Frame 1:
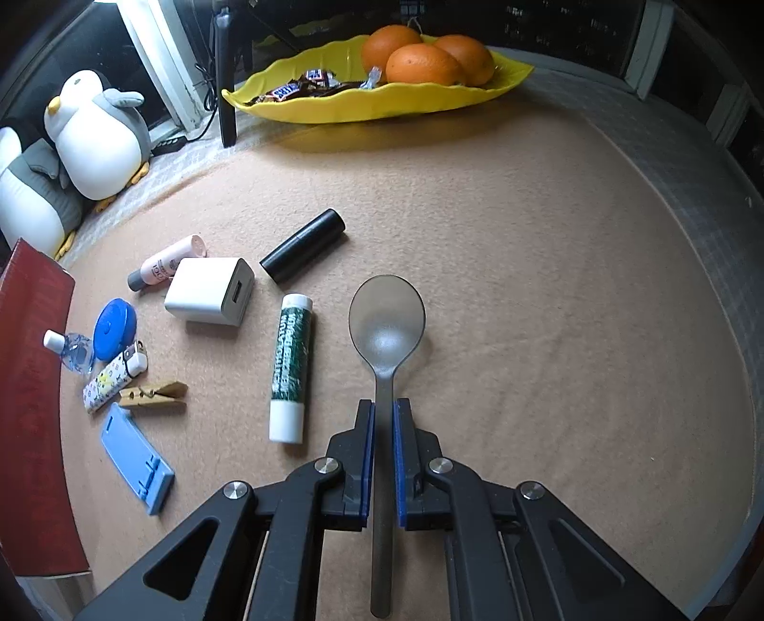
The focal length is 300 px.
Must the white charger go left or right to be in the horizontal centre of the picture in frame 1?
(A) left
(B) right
B
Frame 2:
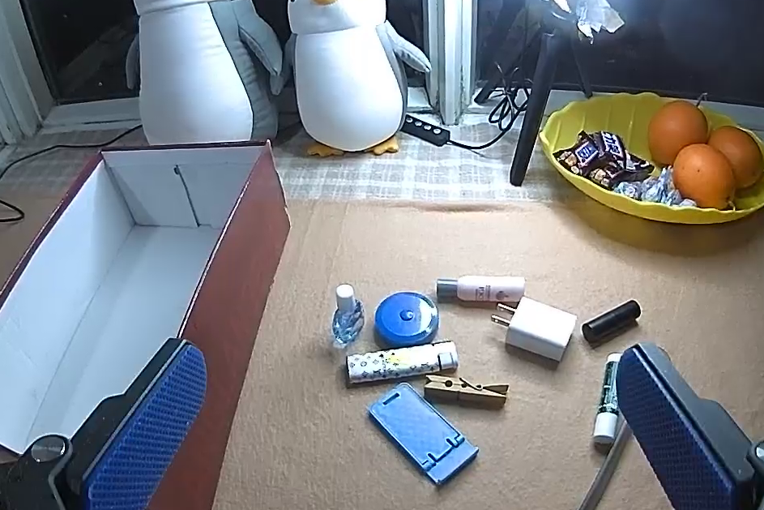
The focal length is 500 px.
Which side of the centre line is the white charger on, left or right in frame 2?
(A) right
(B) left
A
